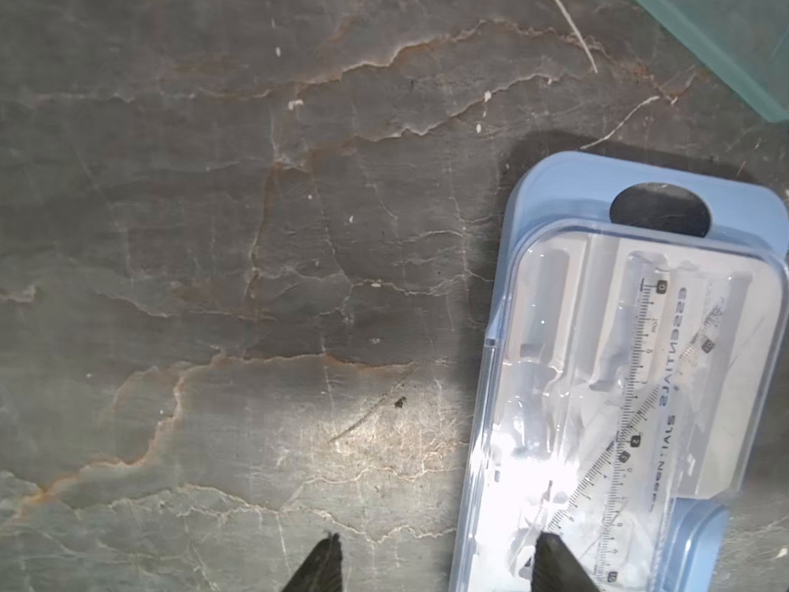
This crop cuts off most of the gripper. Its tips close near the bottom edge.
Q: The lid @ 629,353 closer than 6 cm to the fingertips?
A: Nope
